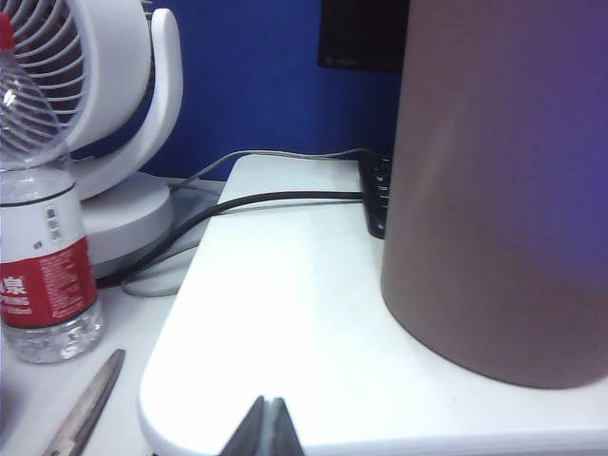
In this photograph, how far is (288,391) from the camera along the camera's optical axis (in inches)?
9.16

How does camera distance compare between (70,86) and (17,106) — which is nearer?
(17,106)

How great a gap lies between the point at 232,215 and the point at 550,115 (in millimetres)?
304

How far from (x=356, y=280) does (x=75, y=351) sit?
0.21 m

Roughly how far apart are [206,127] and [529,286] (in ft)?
1.69

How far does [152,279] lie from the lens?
41.7 centimetres

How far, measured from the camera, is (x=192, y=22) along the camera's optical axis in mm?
562

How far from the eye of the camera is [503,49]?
184 mm

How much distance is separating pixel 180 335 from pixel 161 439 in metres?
0.07

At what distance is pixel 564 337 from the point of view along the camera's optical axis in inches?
9.06

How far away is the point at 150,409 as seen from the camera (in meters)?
0.22

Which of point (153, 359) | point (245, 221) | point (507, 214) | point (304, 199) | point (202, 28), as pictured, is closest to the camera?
point (507, 214)

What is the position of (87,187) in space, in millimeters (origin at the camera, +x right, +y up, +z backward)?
(-212, 39, -411)

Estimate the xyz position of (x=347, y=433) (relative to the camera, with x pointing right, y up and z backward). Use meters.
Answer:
(0.017, -0.101, -0.213)

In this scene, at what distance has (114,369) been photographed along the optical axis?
0.31 meters

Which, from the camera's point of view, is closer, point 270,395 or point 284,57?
point 270,395

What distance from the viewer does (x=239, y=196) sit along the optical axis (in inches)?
18.65
